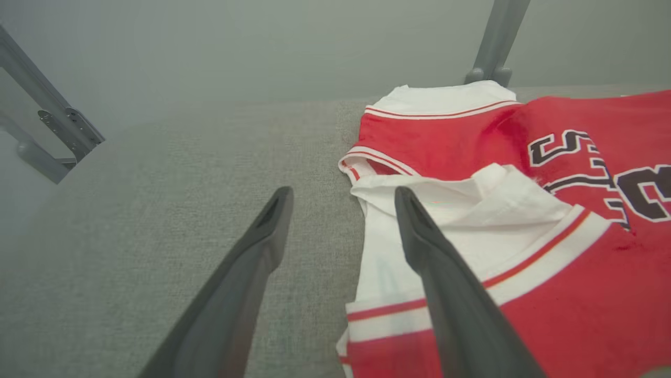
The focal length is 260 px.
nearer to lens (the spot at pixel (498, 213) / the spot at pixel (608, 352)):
The spot at pixel (608, 352).
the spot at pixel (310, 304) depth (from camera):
148 mm.
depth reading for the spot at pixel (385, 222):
176 mm.
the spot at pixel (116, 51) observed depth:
512 mm.
